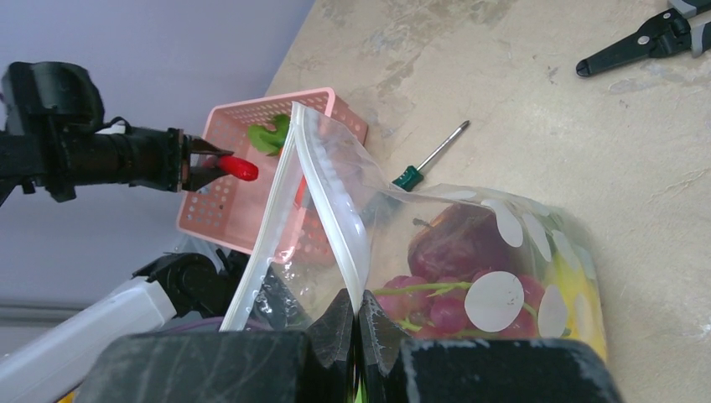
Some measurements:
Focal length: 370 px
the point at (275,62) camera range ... 69 cm
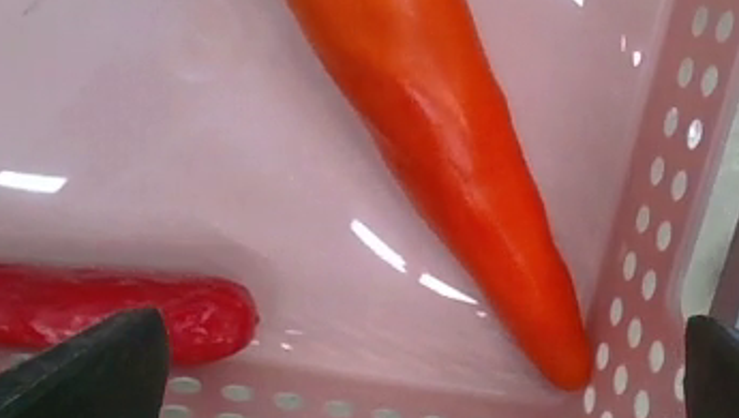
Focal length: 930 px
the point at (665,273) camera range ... 25 cm
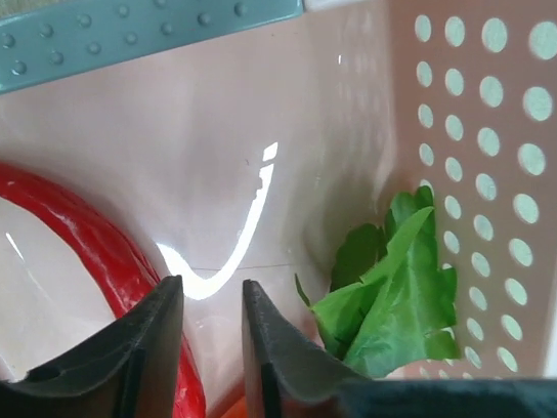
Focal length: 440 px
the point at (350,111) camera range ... 18 cm
